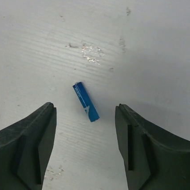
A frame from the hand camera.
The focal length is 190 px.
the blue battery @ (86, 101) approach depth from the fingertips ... 1.2 inches.
